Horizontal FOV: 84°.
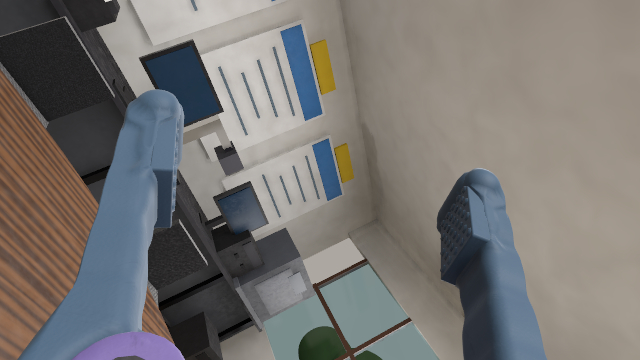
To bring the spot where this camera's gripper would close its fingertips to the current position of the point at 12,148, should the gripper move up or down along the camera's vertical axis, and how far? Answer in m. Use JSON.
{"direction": "up", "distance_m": 0.106}

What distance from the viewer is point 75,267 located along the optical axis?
52.40 inches

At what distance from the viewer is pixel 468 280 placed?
106 mm

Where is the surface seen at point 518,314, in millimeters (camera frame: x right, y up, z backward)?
(47, -32, -85)

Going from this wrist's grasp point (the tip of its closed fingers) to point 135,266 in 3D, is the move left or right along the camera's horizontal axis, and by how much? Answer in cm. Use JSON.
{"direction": "left", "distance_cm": 3.7}

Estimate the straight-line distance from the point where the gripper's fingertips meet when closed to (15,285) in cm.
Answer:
125.2

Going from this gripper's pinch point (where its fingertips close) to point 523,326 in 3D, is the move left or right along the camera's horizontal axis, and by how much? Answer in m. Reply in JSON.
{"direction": "right", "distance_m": 0.046}

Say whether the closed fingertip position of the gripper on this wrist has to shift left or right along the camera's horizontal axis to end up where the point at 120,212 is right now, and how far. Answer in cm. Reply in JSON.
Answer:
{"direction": "left", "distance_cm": 4.5}

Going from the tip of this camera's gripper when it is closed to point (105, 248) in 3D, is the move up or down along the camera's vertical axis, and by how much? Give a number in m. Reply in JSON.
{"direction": "down", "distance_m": 0.020}

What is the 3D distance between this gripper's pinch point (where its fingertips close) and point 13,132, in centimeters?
165.2

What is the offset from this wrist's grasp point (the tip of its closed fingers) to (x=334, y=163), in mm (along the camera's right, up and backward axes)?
(205, 228, -4956)

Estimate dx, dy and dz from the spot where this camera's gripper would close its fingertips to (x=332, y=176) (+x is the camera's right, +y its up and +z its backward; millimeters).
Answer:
(180, 44, -5063)

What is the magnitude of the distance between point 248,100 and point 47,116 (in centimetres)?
222.8

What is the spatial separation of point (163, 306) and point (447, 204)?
4.122 m

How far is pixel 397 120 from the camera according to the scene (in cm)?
396.5

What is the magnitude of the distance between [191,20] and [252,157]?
1.733 m

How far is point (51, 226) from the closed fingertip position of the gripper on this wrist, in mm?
1525

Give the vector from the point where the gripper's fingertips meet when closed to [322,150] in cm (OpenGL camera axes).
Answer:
(3.3, 39.6, -475.9)

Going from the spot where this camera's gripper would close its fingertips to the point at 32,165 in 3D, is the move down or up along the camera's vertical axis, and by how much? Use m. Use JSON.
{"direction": "up", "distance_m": 0.048}

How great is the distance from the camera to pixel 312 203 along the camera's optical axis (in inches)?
209.83
